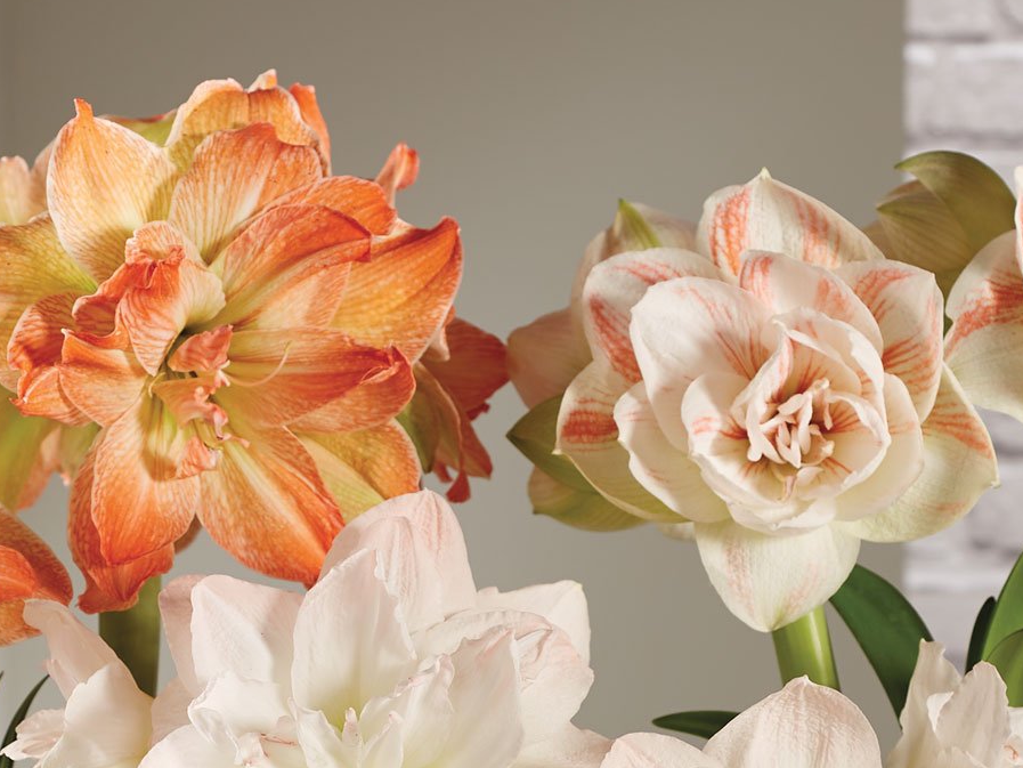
Would the orange petal at (309,378) make it through a 10 mm-wide passage? Return JSON.
Answer:
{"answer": false}
How far is the orange petal at (309,378) from the peach striped petal at (1006,342)? Answer in mm. Return JSON.
Answer:
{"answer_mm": 279}
Estimate how far from the lens the orange petal at (309,378) is. Answer in mm. Return JSON.
Answer:
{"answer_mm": 857}
